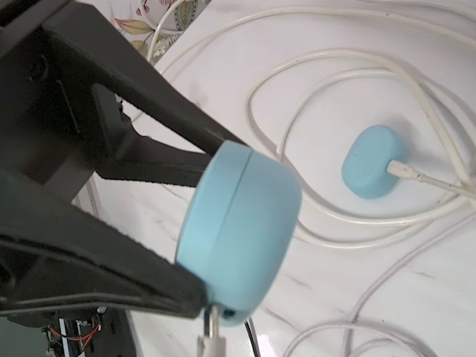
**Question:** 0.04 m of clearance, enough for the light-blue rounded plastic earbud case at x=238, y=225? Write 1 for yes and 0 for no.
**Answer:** 1

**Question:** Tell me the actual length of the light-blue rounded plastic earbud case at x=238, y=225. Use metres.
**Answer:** 0.037 m.

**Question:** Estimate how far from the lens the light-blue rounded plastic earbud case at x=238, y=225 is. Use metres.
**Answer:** 0.093 m.

